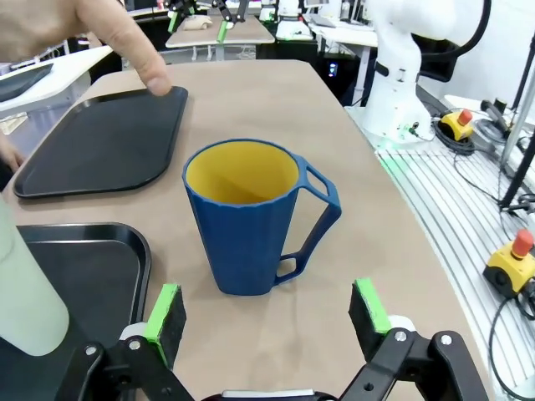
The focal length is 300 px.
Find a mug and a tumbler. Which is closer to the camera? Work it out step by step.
Mug: pixel (247, 226), depth ~ 18.1 cm
Tumbler: pixel (25, 292), depth ~ 15.8 cm
Comparison: 15.8 < 18.1
Closer: tumbler
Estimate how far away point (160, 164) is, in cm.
39.4
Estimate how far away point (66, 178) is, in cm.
36.9
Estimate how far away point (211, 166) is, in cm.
22.5
